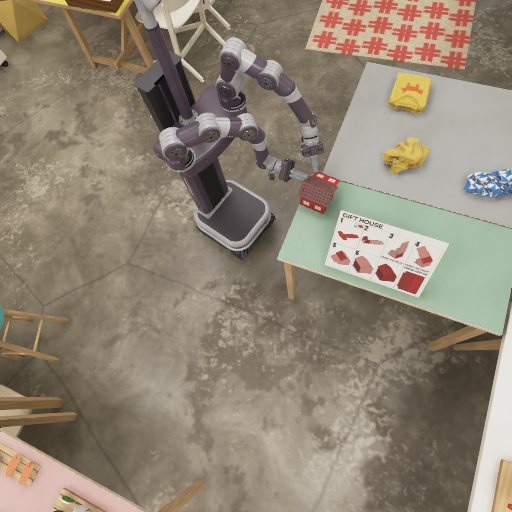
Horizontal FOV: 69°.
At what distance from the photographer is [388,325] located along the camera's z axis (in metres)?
2.351

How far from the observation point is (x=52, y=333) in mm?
2589

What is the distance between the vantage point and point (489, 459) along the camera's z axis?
1385 mm

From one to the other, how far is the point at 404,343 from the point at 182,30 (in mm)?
3250

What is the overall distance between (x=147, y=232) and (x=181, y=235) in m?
0.266

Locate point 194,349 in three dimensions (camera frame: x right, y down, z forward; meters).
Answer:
(-0.401, 0.610, 2.437)

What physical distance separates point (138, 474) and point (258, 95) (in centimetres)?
288.6

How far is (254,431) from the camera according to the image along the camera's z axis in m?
2.223

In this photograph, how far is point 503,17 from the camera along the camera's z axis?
3.128 m

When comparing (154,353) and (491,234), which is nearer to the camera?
(491,234)

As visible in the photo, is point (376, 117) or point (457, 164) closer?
point (457, 164)

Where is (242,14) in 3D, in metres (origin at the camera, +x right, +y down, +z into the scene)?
(-0.126, -2.263, 3.500)

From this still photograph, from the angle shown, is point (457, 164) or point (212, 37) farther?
point (212, 37)

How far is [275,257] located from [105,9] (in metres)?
2.079

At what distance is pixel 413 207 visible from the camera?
1.754m

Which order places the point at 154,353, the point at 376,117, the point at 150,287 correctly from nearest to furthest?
the point at 376,117 → the point at 154,353 → the point at 150,287

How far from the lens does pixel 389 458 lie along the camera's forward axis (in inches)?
82.46

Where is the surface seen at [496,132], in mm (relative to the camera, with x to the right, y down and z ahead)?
(1188, -610, 1845)

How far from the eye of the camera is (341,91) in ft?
9.996

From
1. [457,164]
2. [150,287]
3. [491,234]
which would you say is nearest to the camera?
[491,234]

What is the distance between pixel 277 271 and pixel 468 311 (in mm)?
1251

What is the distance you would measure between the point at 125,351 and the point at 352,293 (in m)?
1.551

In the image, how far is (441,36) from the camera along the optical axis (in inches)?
122.77
